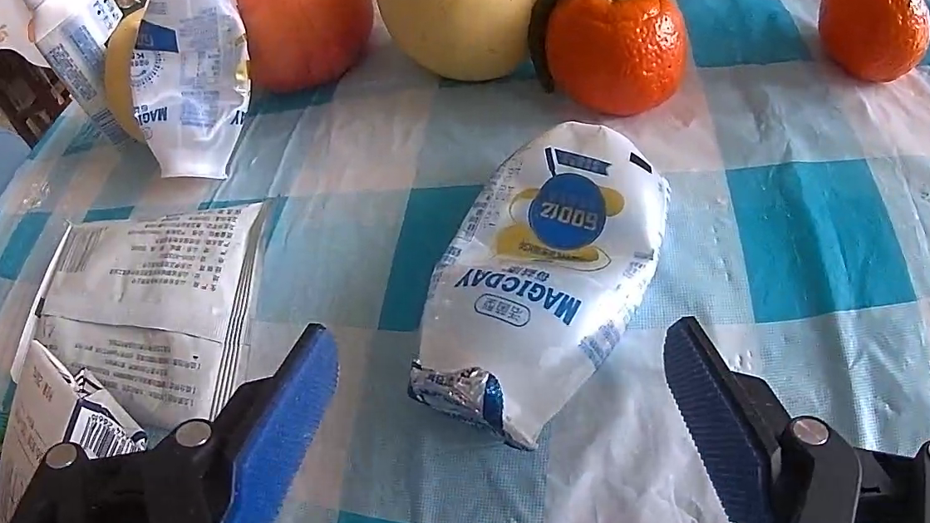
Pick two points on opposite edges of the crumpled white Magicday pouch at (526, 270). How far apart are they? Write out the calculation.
True size ≈ 5.4 cm
Edges: (457, 229), (625, 329)
Size in pixels = sqrt((625 - 457)^2 + (329 - 229)^2) = 196 px
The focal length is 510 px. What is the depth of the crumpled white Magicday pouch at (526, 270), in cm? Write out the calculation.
Distance from the camera = focal length * true size / size in pixels = 510 * 5.4 / 196 = 14.1 cm
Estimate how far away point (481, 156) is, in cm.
18.7
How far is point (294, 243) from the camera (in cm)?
18.0
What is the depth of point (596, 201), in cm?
14.0
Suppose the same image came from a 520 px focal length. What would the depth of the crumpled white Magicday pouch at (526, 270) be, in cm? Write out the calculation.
Distance from the camera = focal length * true size / size in pixels = 520 * 5.4 / 196 = 14.3 cm
